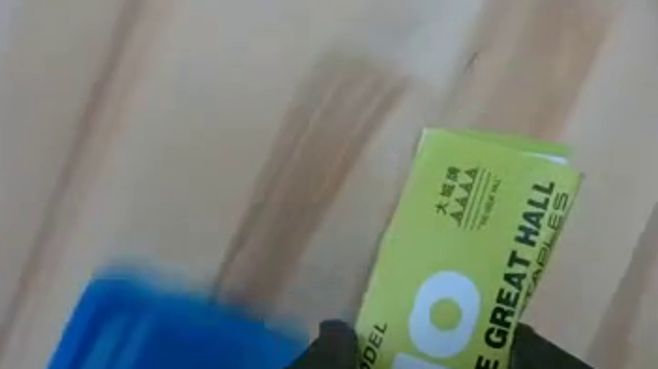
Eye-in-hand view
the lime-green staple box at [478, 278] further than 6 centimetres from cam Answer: yep
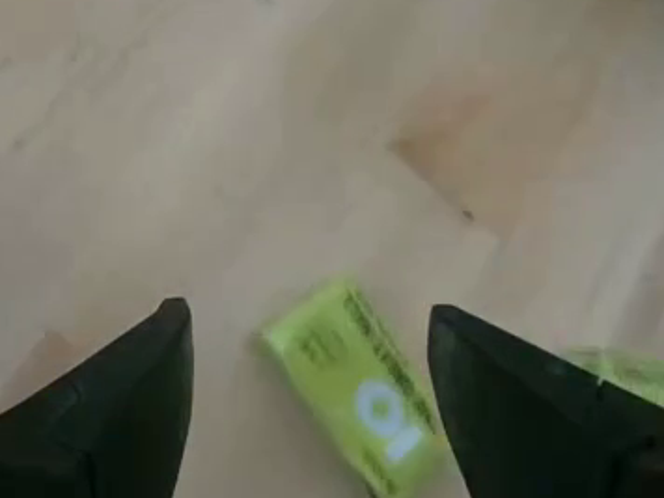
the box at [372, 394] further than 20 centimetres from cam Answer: nope
